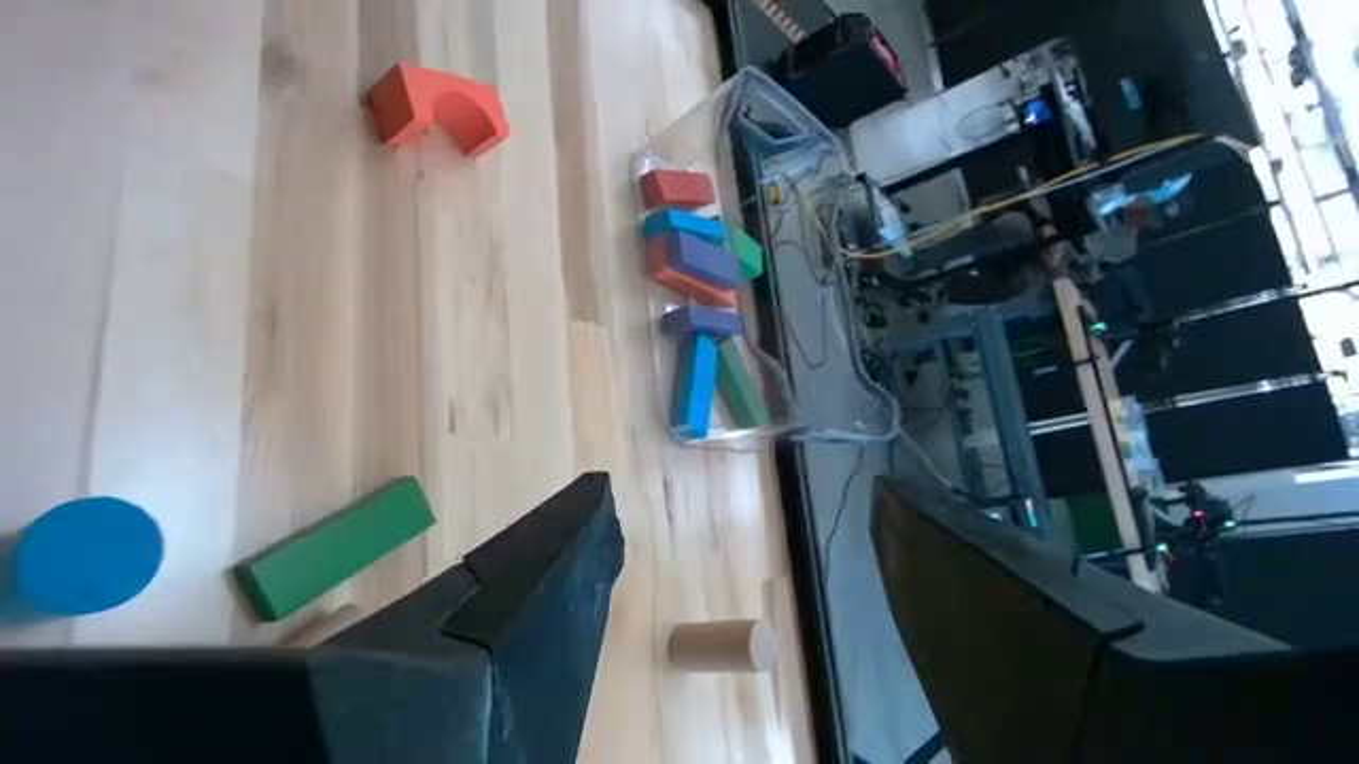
Question: check: width of the green bar at x=304, y=565 < 0.01 m?
Answer: No

Question: between the tan cylinder at x=725, y=646 and the green bar at x=304, y=565 which is further from camera
Answer: The tan cylinder

